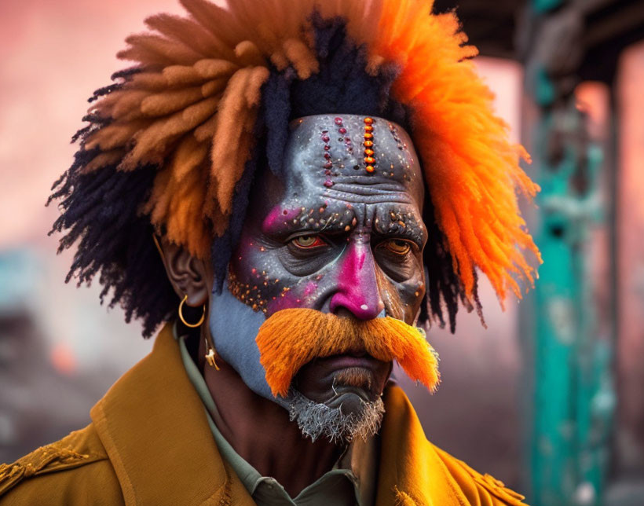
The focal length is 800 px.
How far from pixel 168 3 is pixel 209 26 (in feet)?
13.7

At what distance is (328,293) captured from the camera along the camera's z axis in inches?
86.5

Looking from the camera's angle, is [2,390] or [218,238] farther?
[2,390]

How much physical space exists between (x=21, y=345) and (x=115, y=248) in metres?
3.81

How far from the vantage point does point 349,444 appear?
2470 mm

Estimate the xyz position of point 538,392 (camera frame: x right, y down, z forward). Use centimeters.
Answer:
(165, 106, 610)

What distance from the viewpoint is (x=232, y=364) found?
2.32 m

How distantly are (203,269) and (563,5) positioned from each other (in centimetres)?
442

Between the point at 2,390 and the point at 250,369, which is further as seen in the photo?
the point at 2,390

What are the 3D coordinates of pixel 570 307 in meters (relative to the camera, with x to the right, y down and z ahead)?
(1.87, 0.41, 6.02)

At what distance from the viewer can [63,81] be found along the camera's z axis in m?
5.99

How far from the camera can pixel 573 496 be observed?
5989 millimetres

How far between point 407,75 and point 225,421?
1168 mm

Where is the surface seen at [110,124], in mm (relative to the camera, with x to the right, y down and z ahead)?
(-632, -383, 2411)

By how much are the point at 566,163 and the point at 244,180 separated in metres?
4.18

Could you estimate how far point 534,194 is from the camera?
2676mm

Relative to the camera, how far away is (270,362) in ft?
7.08

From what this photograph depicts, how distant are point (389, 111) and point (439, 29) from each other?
12.8 inches

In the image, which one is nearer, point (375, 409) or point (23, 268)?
point (375, 409)

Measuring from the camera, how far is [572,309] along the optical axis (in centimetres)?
601

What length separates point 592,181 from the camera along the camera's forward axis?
5.97 m
